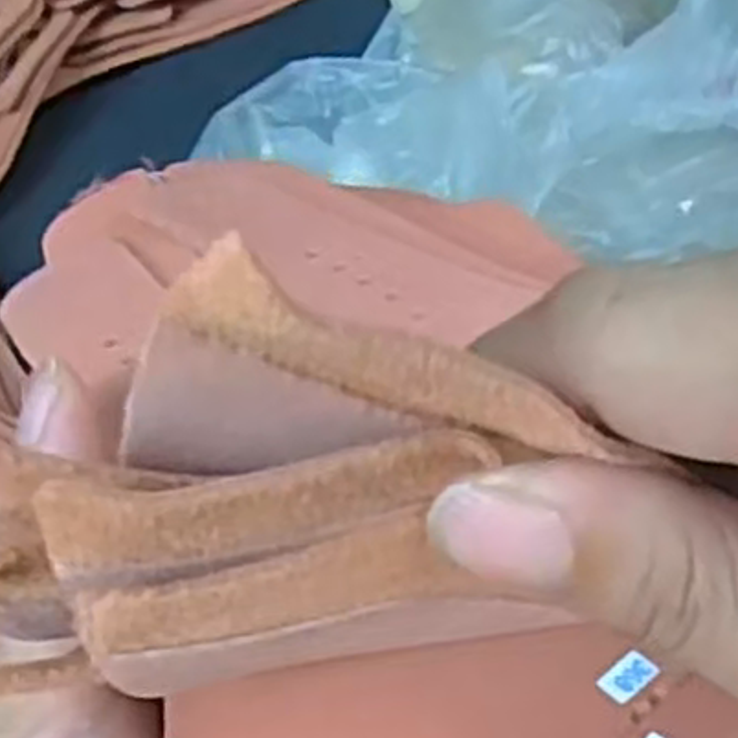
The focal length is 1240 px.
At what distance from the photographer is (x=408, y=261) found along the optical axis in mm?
249

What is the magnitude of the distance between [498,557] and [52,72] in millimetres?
395

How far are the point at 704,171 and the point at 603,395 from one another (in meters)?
0.365

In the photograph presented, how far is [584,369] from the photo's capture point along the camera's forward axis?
13.7 cm

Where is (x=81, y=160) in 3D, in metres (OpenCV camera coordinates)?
(-0.121, -0.088, 0.515)

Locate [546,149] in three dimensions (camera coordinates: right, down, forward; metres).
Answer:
(0.053, -0.066, 0.383)

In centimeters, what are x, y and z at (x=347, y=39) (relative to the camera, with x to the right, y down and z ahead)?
(-0.9, -13.9, 52.8)

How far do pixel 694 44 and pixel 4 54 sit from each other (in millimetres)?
254

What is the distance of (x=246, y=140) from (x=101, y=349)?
0.240m

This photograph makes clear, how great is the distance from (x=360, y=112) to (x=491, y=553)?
1.144 feet

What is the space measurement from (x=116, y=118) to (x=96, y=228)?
0.269 meters

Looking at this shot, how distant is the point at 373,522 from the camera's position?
14.2 cm

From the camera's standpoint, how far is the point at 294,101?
469 millimetres

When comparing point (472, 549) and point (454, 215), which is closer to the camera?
point (472, 549)

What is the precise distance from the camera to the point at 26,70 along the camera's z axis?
0.478 m

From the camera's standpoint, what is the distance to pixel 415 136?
44.3 centimetres

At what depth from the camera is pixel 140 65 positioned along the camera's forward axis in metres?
0.512

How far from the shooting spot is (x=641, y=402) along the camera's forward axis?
136mm

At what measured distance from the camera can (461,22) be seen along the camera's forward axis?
20.18 inches
